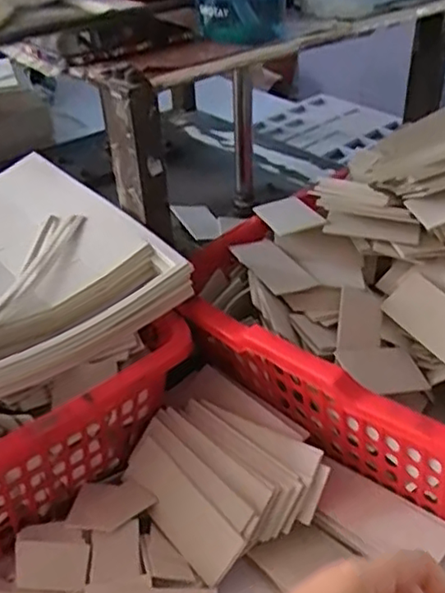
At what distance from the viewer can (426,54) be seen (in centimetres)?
83.9

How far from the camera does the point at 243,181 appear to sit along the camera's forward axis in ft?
2.88

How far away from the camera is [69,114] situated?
1.30 m

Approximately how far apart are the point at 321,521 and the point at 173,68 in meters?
0.41

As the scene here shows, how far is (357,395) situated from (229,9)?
1.304 ft

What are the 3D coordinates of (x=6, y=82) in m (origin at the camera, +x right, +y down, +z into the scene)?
(-0.363, -0.359, 1.153)

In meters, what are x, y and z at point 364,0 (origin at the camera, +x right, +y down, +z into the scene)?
(0.160, -0.327, 0.728)

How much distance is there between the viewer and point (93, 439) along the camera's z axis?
1.816 feet

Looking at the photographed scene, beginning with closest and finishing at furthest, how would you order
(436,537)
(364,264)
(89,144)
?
(436,537) < (364,264) < (89,144)

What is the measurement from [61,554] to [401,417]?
0.991 ft

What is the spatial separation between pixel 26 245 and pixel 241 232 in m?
0.23

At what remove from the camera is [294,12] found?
0.74 m

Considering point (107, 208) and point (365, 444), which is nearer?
point (365, 444)

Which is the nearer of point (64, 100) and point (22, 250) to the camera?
point (22, 250)

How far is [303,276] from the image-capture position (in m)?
0.65

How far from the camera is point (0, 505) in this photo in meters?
0.51

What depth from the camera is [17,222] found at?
0.65 meters

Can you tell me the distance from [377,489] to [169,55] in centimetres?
43.9

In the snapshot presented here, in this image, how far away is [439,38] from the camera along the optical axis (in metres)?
0.83

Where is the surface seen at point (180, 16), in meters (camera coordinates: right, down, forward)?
(-0.045, -0.310, 0.750)

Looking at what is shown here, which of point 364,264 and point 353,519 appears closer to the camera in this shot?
point 353,519

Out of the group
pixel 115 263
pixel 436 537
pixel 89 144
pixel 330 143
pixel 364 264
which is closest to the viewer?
pixel 436 537

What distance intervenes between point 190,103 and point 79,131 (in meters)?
0.22
